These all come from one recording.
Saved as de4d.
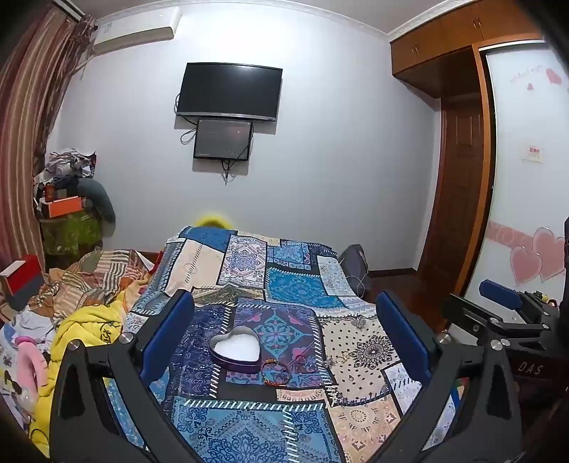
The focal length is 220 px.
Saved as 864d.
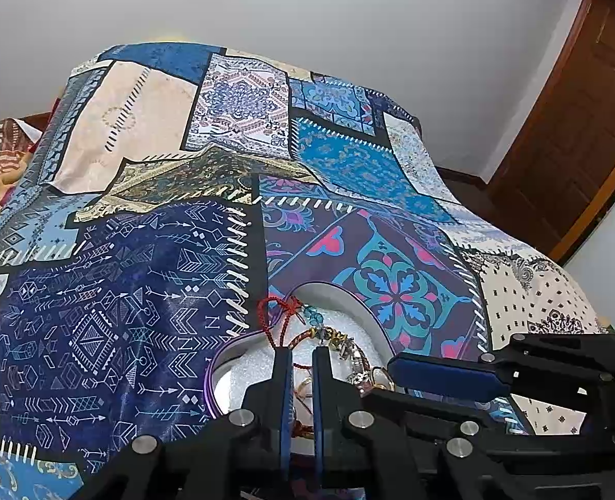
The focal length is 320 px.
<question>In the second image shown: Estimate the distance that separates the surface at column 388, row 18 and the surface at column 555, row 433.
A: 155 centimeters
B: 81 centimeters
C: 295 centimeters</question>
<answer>A</answer>
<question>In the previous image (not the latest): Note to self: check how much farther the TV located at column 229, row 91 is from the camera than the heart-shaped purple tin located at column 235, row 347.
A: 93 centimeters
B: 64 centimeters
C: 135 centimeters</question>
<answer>A</answer>
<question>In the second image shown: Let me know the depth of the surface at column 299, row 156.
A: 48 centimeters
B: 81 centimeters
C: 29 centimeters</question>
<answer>A</answer>
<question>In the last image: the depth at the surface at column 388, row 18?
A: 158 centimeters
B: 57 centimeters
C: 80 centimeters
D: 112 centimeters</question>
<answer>D</answer>
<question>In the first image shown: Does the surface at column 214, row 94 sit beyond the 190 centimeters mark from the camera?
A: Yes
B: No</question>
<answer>B</answer>
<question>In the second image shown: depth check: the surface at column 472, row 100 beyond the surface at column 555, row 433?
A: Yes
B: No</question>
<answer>A</answer>
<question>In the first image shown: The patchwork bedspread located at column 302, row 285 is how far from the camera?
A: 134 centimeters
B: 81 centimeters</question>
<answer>B</answer>
